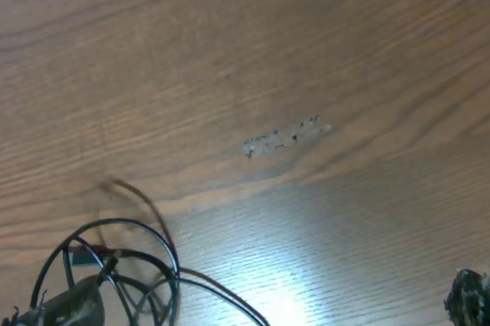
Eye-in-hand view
Compared with the jaws, is the small pale scuff at (286, 136) on the left or the right? It's right for the small pale scuff at (286, 136).
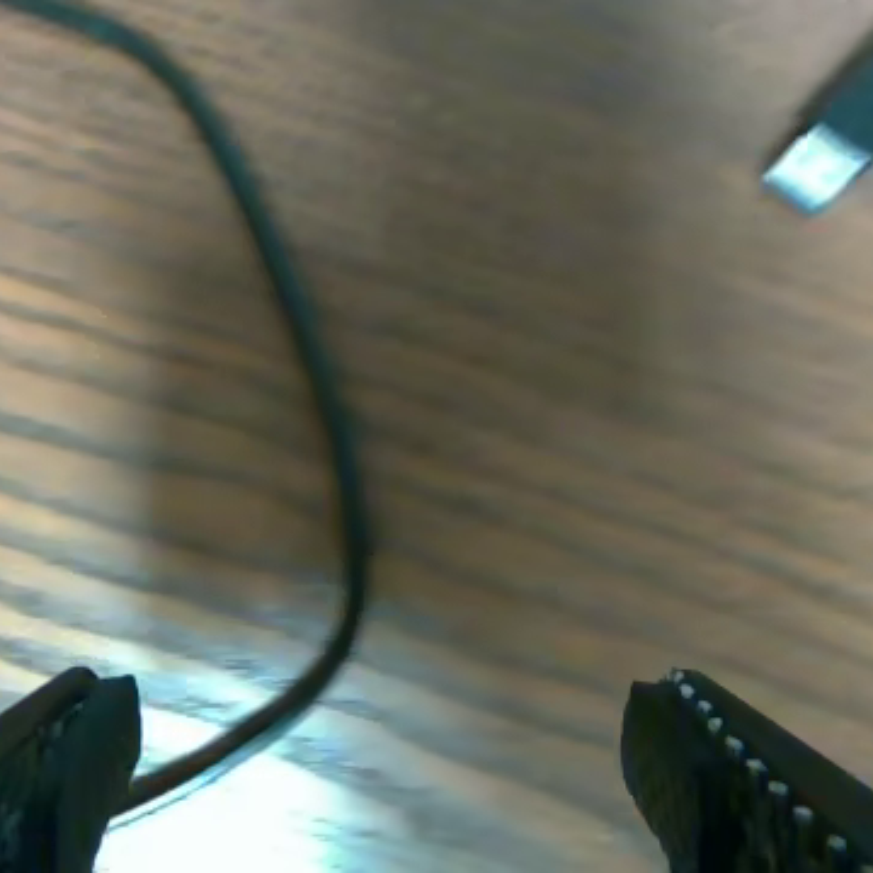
Compared with the jaws, is the plug at (842, 134) on the left or the right? It's right for the plug at (842, 134).
